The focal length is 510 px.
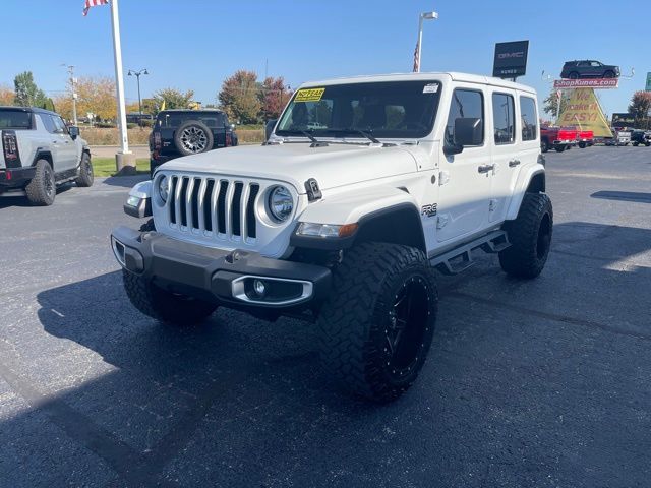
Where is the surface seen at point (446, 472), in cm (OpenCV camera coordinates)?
(56, 107, 238)

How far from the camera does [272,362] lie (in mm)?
3463

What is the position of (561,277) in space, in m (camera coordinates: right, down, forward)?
(2.55, 0.36, 5.49)

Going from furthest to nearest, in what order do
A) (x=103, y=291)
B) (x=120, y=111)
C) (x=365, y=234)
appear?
(x=120, y=111) → (x=103, y=291) → (x=365, y=234)

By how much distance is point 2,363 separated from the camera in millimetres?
3393

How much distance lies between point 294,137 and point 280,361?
6.08 feet

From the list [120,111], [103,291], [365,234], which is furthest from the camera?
[120,111]

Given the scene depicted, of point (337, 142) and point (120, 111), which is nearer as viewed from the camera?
point (337, 142)

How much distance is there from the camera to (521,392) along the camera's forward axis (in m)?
3.08

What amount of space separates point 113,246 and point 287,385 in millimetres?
1479

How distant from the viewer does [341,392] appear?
9.93 ft

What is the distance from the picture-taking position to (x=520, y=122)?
199 inches

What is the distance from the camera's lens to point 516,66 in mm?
36719

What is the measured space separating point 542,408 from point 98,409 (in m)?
2.53

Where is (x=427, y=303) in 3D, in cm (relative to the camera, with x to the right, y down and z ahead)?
(63, 36, 311)

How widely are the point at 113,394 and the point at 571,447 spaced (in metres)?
2.55

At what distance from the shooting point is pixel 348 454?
249 centimetres

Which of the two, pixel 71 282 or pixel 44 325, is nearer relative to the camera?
pixel 44 325

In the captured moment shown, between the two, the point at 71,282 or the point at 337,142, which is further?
the point at 71,282

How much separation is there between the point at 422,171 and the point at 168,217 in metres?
1.72

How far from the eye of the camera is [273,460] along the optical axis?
2445mm

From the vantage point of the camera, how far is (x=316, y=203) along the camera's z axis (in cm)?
271

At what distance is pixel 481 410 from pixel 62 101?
72205mm
